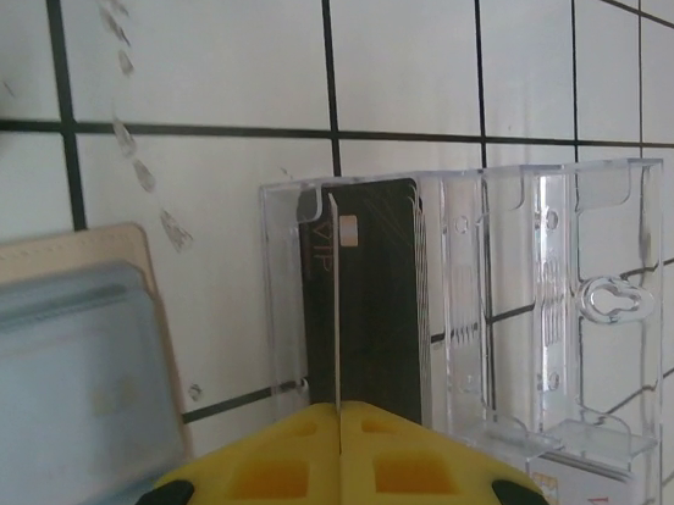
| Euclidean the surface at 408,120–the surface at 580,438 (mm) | 153 |
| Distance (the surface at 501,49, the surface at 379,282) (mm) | 177 |
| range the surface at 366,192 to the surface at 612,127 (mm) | 273 |
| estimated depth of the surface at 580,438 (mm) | 187 |
